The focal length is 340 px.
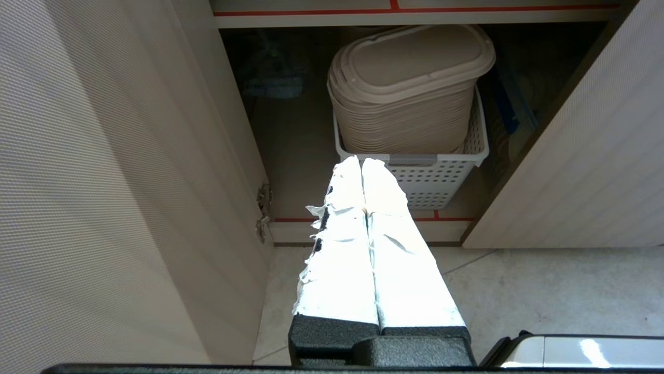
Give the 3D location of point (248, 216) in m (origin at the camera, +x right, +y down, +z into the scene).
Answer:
(-0.133, 0.039, 0.528)

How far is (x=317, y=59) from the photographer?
2.975 feet

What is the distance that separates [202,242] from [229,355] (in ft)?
0.692

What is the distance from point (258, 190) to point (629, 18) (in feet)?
1.683

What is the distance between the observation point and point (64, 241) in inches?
7.35

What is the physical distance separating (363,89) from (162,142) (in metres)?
0.289

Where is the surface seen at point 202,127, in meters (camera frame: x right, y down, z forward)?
(-0.136, -0.067, 0.349)

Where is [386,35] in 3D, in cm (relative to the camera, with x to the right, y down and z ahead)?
(7.9, -23.7, 50.8)

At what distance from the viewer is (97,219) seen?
0.694ft

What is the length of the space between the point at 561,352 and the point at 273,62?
863mm

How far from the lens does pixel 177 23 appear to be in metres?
0.290

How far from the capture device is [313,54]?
90.4 centimetres

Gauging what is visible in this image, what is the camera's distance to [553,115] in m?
0.377

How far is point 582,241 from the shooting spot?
2.172ft

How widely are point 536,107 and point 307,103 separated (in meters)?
0.517

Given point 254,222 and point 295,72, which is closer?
point 254,222

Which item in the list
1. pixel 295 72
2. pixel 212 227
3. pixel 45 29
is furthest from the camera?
pixel 295 72

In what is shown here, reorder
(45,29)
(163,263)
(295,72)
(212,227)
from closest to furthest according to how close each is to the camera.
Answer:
(45,29) < (163,263) < (212,227) < (295,72)

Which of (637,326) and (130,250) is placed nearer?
(130,250)

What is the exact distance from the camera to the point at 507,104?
61.9cm

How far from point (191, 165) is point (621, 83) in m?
0.431

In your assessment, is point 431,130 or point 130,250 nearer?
point 130,250

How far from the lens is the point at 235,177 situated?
46.3 cm
